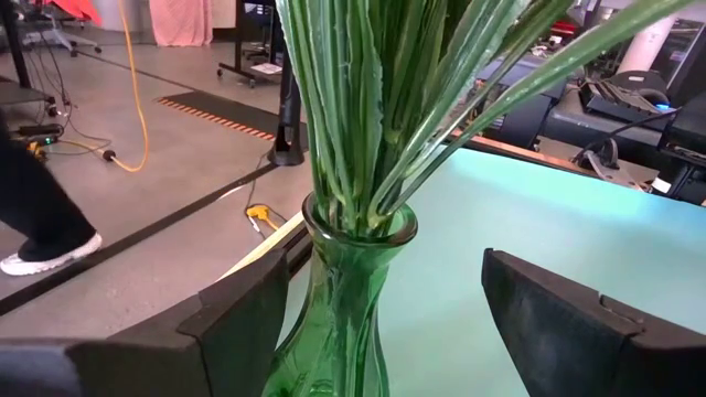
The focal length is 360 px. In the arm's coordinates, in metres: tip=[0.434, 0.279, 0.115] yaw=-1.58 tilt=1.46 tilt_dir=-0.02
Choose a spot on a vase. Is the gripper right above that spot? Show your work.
Vase: pixel (329, 360)
Going straight down, the gripper lands at: (389, 264)
Offset right in the picture ~ -0.014 m
Offset up in the picture ~ 0.001 m
Picture right, in the arm's axes = (cos(yaw), sin(yaw)) = (cos(-1.58), sin(-1.58)) = (-0.009, -1.000)
Picture up, in the arm's axes = (-sin(yaw), cos(yaw)) = (1.000, -0.009)
Move = offset right * picture right + offset up * picture up = -0.014 * (-0.009, -1.000) + 0.001 * (1.000, -0.009) = (0.001, 0.014) m
New position = tip + move = (0.434, 0.279) + (0.001, 0.014) = (0.435, 0.293) m
Length of the move = sqrt(0.001**2 + 0.014**2) = 0.014 m
Lined up (within 0.02 m)? 0.014 < 0.02, so yes
